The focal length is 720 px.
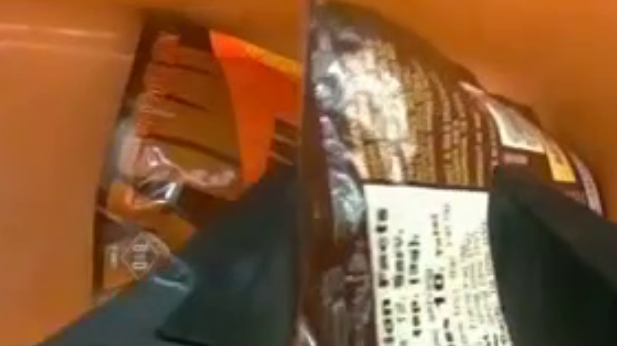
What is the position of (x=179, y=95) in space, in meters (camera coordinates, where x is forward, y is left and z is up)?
(0.168, 0.030, 0.018)

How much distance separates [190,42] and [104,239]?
5.4 centimetres

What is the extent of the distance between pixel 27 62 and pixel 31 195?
33 mm

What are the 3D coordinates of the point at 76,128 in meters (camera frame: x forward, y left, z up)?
(0.183, 0.058, 0.012)

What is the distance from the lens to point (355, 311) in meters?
0.109

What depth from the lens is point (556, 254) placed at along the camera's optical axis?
0.082 metres

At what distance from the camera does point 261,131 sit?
0.556 feet

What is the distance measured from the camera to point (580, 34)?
0.583ft

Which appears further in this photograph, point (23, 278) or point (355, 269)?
point (23, 278)

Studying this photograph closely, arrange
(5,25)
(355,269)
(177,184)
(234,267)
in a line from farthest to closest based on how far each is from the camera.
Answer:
(5,25), (177,184), (355,269), (234,267)

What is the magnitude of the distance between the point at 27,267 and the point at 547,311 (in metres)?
0.129

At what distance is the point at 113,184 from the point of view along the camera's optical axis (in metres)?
0.156

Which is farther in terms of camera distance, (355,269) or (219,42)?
(219,42)

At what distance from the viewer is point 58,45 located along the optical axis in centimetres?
18.4

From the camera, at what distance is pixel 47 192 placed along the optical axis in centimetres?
17.9

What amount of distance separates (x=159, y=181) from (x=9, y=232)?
1.77 inches

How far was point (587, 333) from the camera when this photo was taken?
0.077 metres

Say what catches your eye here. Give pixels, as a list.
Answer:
- orange-brown packet (413, 164)
